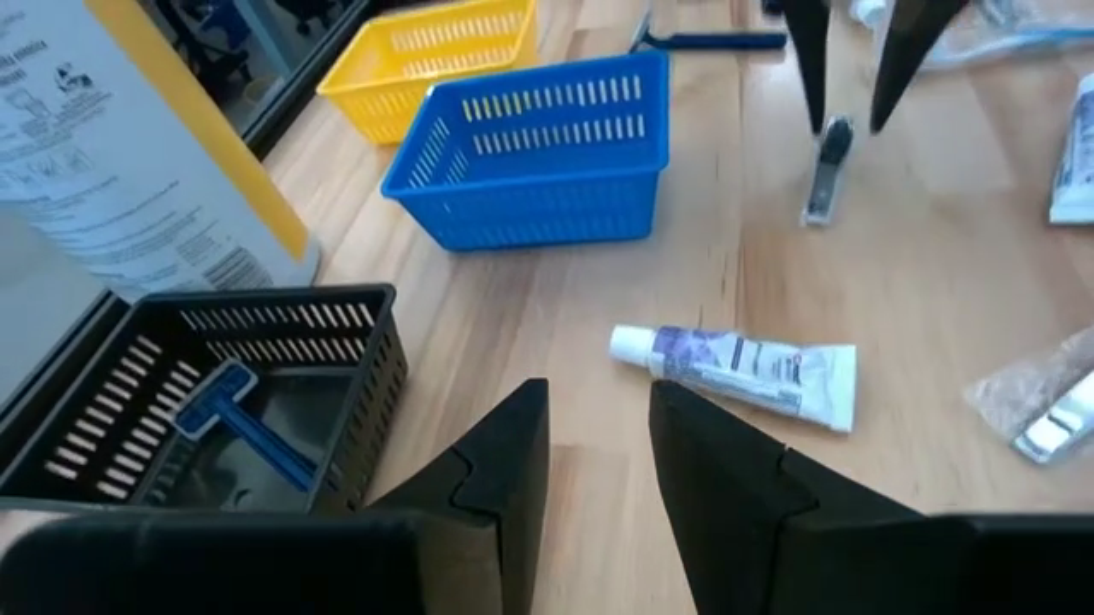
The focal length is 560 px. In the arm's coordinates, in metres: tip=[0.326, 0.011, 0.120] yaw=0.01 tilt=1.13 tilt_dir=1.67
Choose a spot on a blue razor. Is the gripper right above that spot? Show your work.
Blue razor: pixel (248, 424)
Where the gripper would land: (651, 604)
Error right in the image ≈ -0.182 m
Error up in the image ≈ 0.086 m
Image right, in the arm's axes = (cos(yaw), sin(yaw)) = (cos(0.01), sin(0.01)) = (1.000, 0.010)
Image up, in the arm's axes = (-sin(yaw), cos(yaw)) = (-0.010, 1.000)
Move = error right × image right + error up × image up = -0.182 × (1.000, 0.010) + 0.086 × (-0.010, 1.000) = (-0.183, 0.084) m
Goal = tip + move = (0.326, 0.011) + (-0.183, 0.084) = (0.143, 0.095) m
Distance to move = √((-0.183)² + 0.084²) = 0.201 m
Lined up (within 0.02 m)? 0.201 ≥ 0.02, so no
